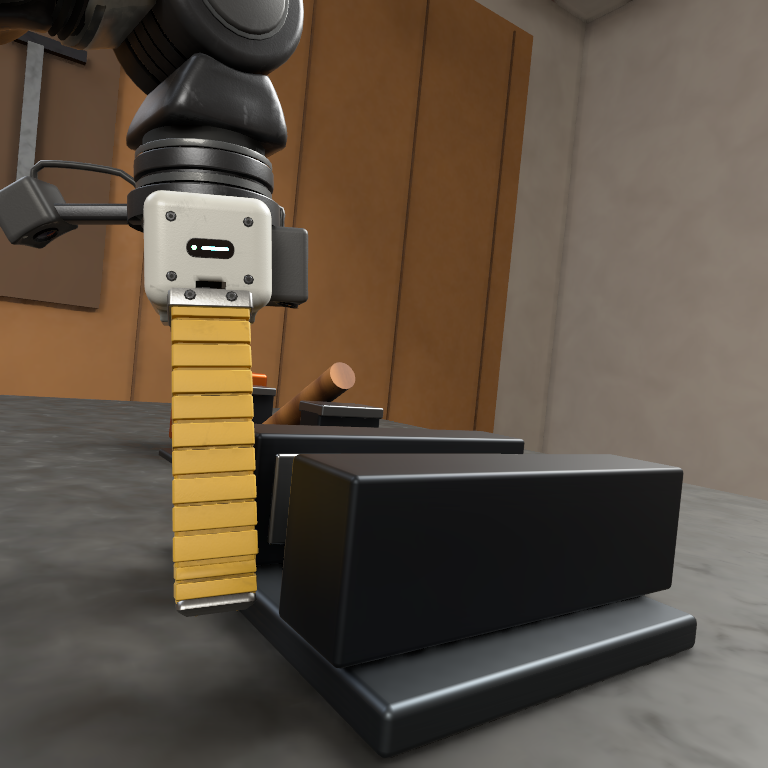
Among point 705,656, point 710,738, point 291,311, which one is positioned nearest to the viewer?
point 710,738

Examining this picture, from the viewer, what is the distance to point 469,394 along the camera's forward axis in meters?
4.343

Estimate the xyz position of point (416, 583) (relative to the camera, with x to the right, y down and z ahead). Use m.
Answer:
(0.012, 0.077, 0.228)

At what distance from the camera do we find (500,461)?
286 millimetres

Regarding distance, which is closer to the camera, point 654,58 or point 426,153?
point 426,153

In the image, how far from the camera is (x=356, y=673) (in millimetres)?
214

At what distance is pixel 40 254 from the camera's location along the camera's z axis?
2.696m

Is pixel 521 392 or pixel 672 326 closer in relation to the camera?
pixel 672 326

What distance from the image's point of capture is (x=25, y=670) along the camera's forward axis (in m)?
0.228

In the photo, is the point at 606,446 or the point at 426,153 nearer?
the point at 426,153

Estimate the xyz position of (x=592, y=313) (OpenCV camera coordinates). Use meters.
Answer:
(1.688, -0.571, 4.801)

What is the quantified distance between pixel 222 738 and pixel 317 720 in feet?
0.111

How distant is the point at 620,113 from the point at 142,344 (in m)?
4.044

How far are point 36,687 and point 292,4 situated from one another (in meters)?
0.303

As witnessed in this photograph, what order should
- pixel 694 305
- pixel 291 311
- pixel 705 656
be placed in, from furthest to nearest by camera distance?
pixel 694 305, pixel 291 311, pixel 705 656

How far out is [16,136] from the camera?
8.569 feet

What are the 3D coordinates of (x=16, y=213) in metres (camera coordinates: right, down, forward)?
(-0.163, -0.076, 0.263)

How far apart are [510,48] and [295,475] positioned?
16.002ft

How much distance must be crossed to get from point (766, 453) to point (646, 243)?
1.722m

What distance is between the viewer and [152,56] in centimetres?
26.8

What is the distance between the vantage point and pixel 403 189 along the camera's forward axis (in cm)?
387.6

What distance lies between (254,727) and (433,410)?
13.030ft

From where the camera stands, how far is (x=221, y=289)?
0.247 metres
